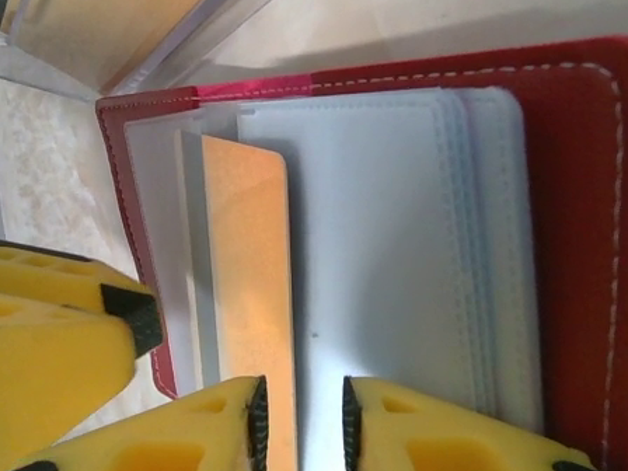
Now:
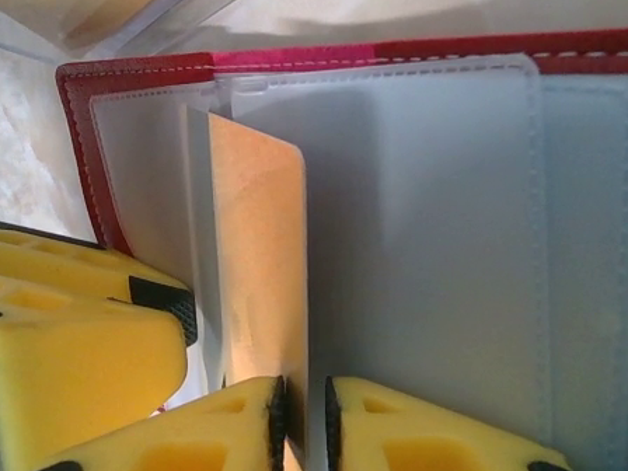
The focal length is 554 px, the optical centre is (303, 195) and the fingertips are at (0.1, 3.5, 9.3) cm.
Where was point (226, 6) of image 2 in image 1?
[215, 47]
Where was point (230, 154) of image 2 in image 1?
[221, 168]
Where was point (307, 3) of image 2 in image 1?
[272, 41]
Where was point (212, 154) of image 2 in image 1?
[205, 169]
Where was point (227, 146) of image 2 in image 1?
[218, 161]
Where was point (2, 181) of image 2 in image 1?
[57, 206]
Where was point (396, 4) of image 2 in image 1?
[332, 40]
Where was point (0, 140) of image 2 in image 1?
[54, 169]
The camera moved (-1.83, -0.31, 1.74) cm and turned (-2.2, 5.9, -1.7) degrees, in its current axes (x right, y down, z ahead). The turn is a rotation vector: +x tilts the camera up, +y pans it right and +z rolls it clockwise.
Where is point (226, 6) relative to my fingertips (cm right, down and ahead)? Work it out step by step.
Match in image 1: (215, 47)
Lens distortion: small
With the camera's turn undone = (215, 47) rotated by (2.2, -5.9, 1.7) degrees = (159, 17)
Parallax in x = 159 - 226 = -67 px
Pixels from centre = 159 - 303 = -144 px
Depth = (focal length · move right - pixels from centre · move ahead) / parallax = (554 · (-1.83) - (-144) · 1.74) / (-67) = (-1013.82 - (-250.56)) / (-67) = -763.26 / (-67) = 11.4 cm
Right of the camera = (x - centre x) · depth / focal length = (226 - 303) · 11.4 / 554 = -1.6 cm
Down from the camera = (y - centre y) · depth / focal length = (6 - 195) · 11.4 / 554 = -3.9 cm
From the fingertips = (right, down, depth) - fingertips = (-1.6, -3.9, 11.4) - (0.1, 3.5, 9.3) = (-1.7, -7.4, 2.1) cm
Is that point where the fingertips would close? no
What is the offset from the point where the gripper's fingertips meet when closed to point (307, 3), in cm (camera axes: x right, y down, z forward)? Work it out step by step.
Match in image 1: (272, 41)
Lens distortion: small
With the camera's turn undone = (272, 41) rotated by (2.2, -5.9, 1.7) degrees = (219, 14)
Parallax in x = 219 - 307 = -88 px
Pixels from centre = 219 - 303 = -84 px
Depth = (focal length · move right - pixels from centre · move ahead) / parallax = (554 · (-1.83) - (-84) · 1.74) / (-88) = (-1013.82 - (-146.16)) / (-88) = -867.66 / (-88) = 9.9 cm
Right of the camera = (x - centre x) · depth / focal length = (307 - 303) · 9.9 / 554 = 0.1 cm
Down from the camera = (y - centre y) · depth / focal length = (3 - 195) · 9.9 / 554 = -3.4 cm
From the fingertips = (right, down, depth) - fingertips = (0.1, -3.4, 9.9) - (0.1, 3.5, 9.3) = (0.0, -6.9, 0.6) cm
Is that point where the fingertips would close? no
